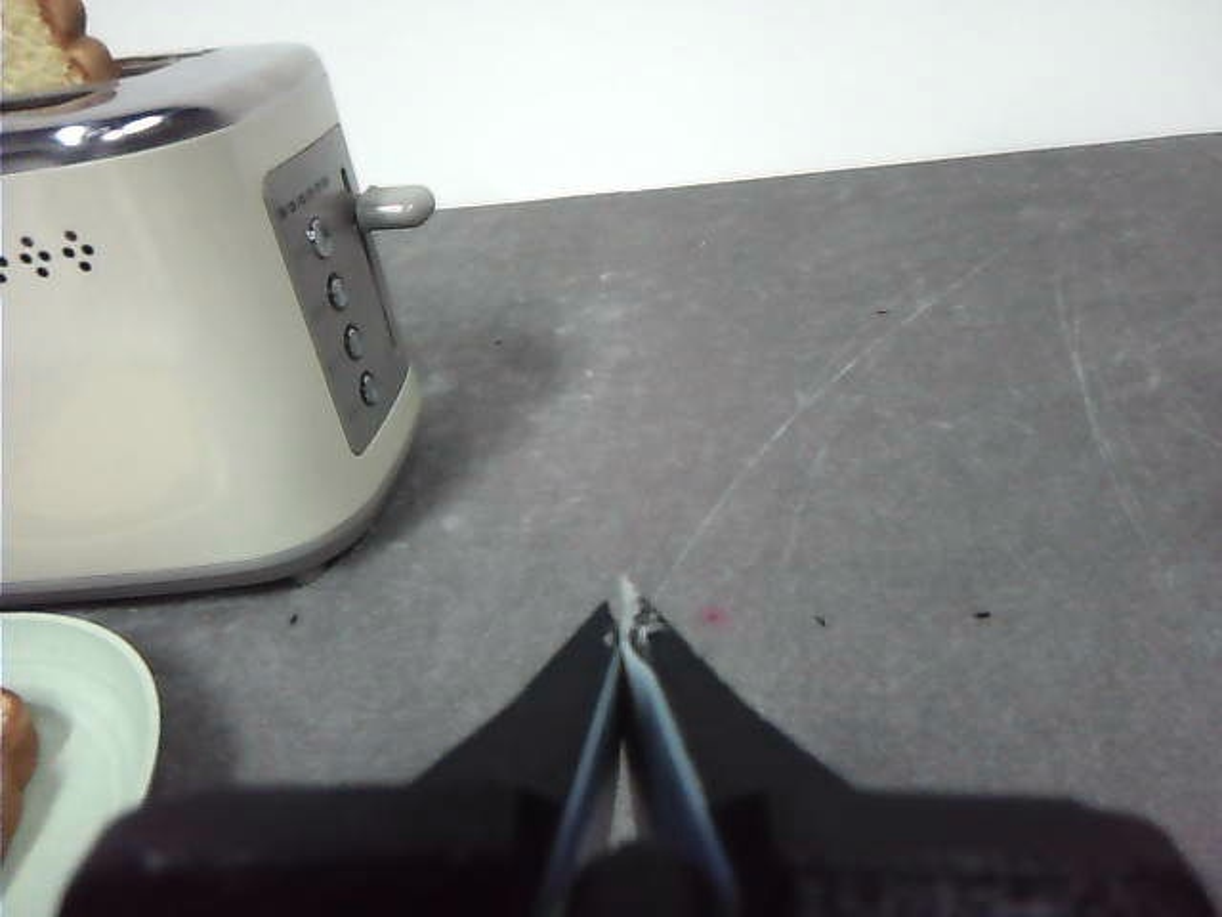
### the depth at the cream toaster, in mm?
286 millimetres

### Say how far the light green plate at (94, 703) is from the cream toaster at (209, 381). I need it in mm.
115 millimetres

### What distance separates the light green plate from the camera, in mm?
289 millimetres

